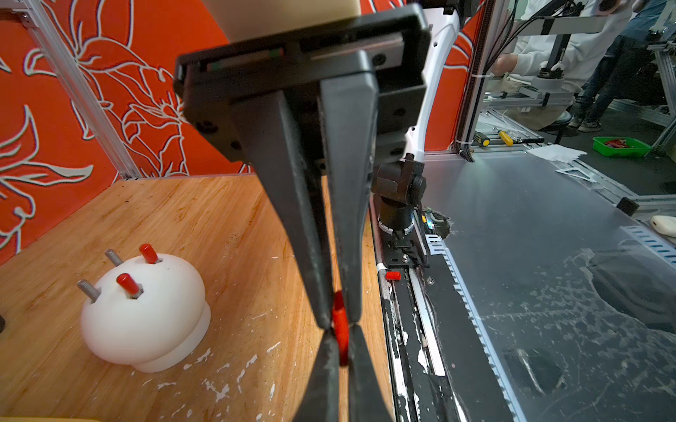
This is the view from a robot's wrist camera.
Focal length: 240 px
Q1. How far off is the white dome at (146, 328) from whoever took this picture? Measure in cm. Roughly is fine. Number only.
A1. 25

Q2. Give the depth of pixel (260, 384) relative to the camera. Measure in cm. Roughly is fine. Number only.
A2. 28

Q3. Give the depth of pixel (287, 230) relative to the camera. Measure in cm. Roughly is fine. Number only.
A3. 9

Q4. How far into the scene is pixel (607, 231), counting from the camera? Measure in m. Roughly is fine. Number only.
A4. 0.44

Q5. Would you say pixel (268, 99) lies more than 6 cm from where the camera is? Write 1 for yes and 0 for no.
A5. 1

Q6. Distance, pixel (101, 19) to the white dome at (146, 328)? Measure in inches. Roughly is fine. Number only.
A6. 28

